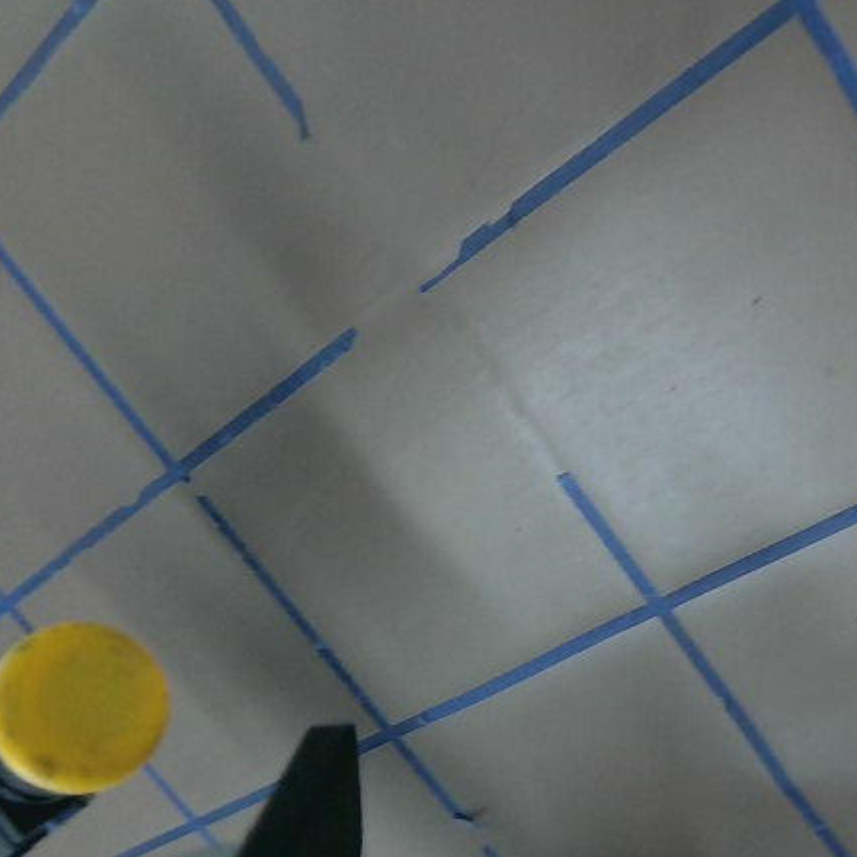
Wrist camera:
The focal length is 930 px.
Relative to the hand, does the yellow cap at (77,709) fall on the left or right?
Left.
how far away is the yellow cap at (77,709) from the camera in this shot
Say it as you would aloud.
Three hundred twenty-six millimetres.
